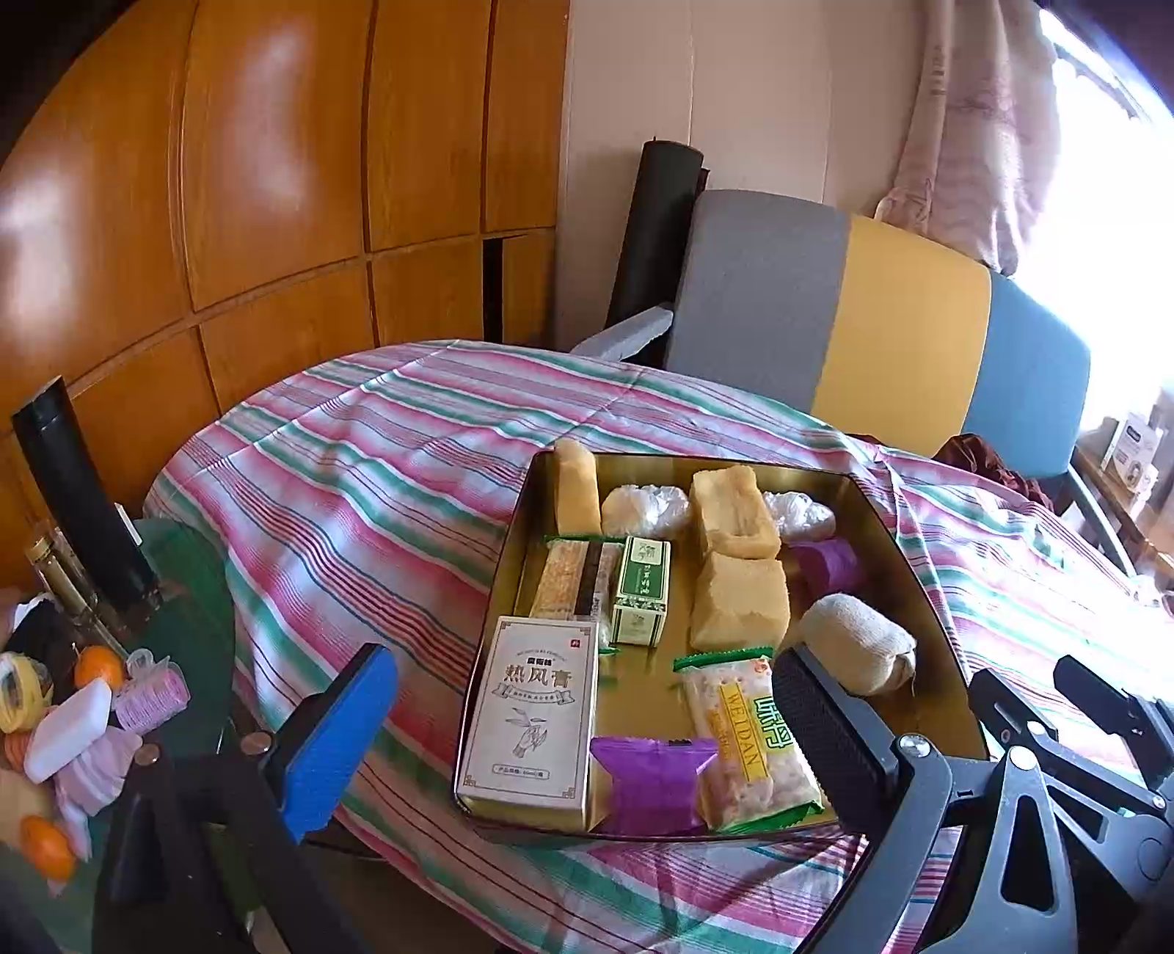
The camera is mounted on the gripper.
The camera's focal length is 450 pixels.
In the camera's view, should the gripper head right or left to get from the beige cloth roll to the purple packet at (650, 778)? left
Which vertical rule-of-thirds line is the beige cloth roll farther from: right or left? left
